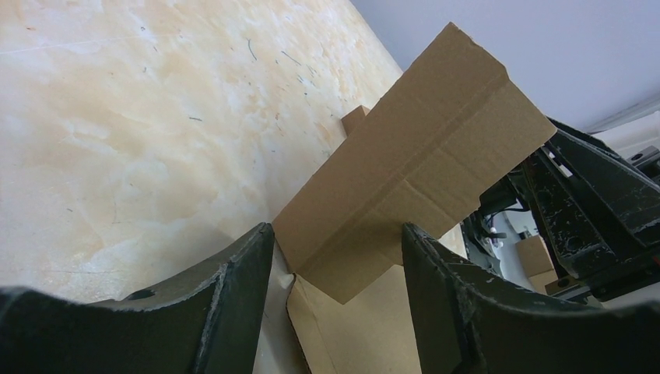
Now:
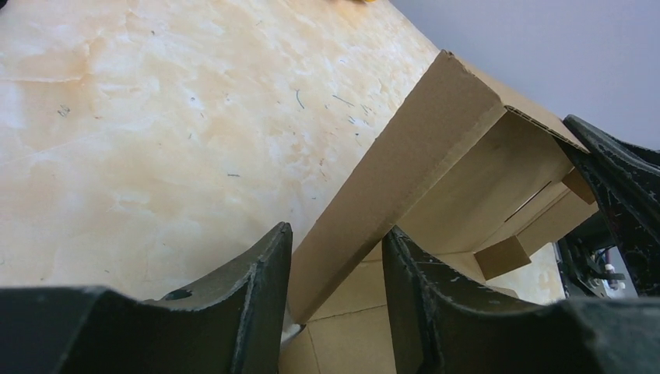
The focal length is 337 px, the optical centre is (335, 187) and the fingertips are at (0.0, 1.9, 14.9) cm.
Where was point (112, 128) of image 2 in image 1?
[51, 46]
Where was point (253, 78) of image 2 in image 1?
[204, 18]
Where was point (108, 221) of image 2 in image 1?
[63, 154]
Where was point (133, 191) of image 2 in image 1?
[88, 123]
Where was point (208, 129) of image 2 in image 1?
[164, 66]
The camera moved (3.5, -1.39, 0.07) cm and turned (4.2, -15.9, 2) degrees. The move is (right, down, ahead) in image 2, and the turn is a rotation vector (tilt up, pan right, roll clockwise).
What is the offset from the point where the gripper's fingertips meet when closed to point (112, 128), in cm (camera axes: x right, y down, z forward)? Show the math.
Match in image 1: (51, 46)
Lens distortion: small
With the camera's turn undone = (51, 46) rotated by (-4.2, 15.9, -2) degrees = (184, 101)
Disparity in x = 184 - 112 = 72 px
Pixels from centre = 184 - 335 = -151 px
Depth = (focal length * move right - pixels from centre * move ahead) / disparity = (337 * 3.5 - (-151) * 0.07) / 72 = (1179.5 - (-10.57)) / 72 = 1190.07 / 72 = 16.5 cm
Right of the camera: about -11.1 cm
Down from the camera: about -2.9 cm
Offset = (right, down, depth) - fingertips = (-11.1, -2.9, 16.5) - (0.0, 1.9, 14.9) = (-11.1, -4.8, 1.6) cm
Would closing now pinch that exact spot? no
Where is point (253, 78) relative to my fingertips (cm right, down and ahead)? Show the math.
Match in image 1: (204, 18)
Lens distortion: small
With the camera's turn undone = (204, 18) rotated by (-4.2, 15.9, -2) degrees = (301, 60)
Disparity in x = 301 - 253 = 48 px
Pixels from centre = 301 - 335 = -34 px
Depth = (focal length * move right - pixels from centre * move ahead) / disparity = (337 * 3.5 - (-34) * 0.07) / 48 = (1179.5 - (-2.38)) / 48 = 1181.88 / 48 = 24.6 cm
Right of the camera = (x - centre x) * depth / focal length = (253 - 335) * 24.6 / 337 = -6.0 cm
Down from the camera = (y - centre y) * depth / focal length = (78 - 187) * 24.6 / 337 = -8.0 cm
Offset = (right, down, depth) - fingertips = (-6.0, -8.0, 24.6) - (0.0, 1.9, 14.9) = (-6.0, -9.9, 9.7) cm
Would closing now pinch that exact spot? no
